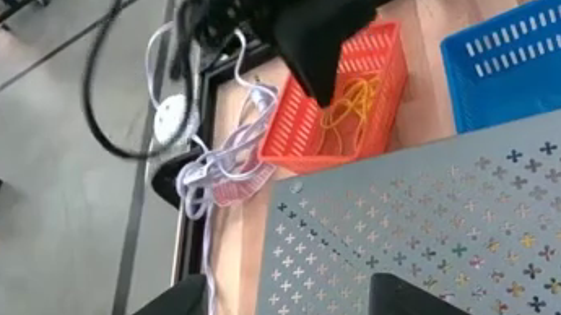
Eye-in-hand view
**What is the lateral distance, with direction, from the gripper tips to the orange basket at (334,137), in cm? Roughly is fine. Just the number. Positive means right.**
8

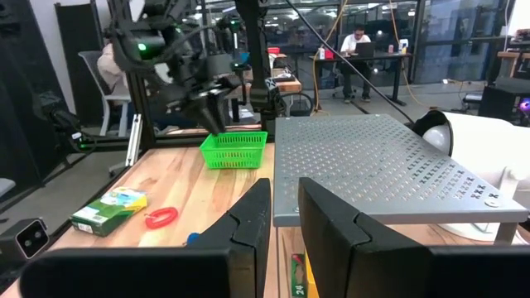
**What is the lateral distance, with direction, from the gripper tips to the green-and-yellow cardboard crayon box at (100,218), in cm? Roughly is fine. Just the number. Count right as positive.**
-27

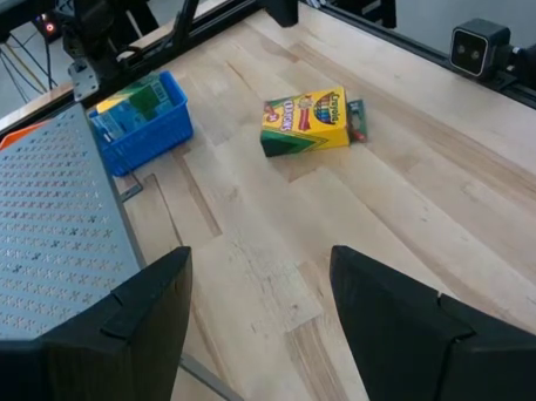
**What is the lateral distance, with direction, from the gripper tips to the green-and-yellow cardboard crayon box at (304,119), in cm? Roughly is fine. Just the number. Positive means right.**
7

